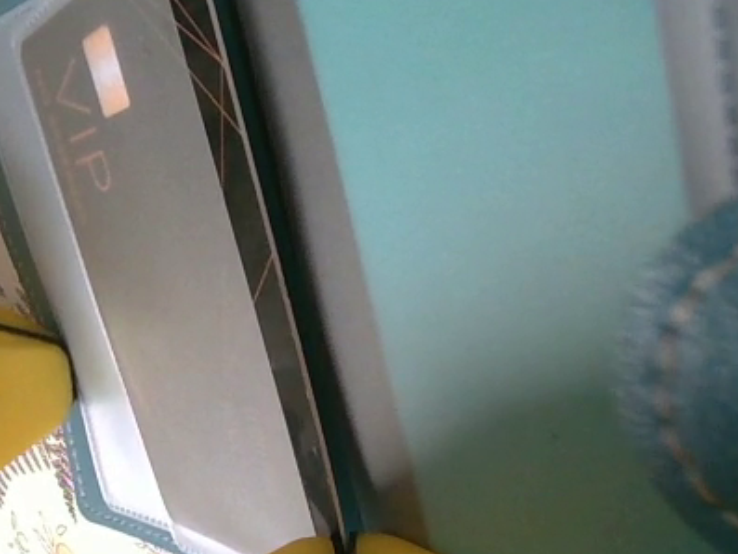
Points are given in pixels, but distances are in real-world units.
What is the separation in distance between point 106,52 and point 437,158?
5.3cm

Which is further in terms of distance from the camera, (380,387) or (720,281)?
(380,387)

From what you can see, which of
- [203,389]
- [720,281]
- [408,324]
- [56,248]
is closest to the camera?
[720,281]

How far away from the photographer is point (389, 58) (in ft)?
0.253

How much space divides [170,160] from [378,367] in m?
0.039

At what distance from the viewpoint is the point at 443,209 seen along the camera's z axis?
7.7cm

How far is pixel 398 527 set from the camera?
0.092 m

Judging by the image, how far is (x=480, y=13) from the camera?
0.069 meters

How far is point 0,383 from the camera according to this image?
12.7cm

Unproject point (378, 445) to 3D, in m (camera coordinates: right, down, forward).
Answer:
(0.001, 0.021, 0.091)

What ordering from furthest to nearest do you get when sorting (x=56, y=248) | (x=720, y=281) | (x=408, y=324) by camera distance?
(x=56, y=248) > (x=408, y=324) > (x=720, y=281)

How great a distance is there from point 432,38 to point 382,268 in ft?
0.085

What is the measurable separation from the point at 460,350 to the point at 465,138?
2.3 centimetres

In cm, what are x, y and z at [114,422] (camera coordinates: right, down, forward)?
(-5.0, 2.9, 14.0)

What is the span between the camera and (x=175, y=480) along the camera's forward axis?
0.405 ft

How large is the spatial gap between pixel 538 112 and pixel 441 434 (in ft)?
0.123

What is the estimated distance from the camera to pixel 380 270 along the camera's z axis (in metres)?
0.085

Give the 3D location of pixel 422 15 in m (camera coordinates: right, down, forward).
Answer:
(0.005, -0.026, 0.073)

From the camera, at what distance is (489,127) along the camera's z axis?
0.235 feet

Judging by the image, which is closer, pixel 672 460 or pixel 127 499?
pixel 672 460

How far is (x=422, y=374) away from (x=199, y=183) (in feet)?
0.124

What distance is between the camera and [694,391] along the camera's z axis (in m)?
0.065

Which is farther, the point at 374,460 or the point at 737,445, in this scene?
the point at 374,460
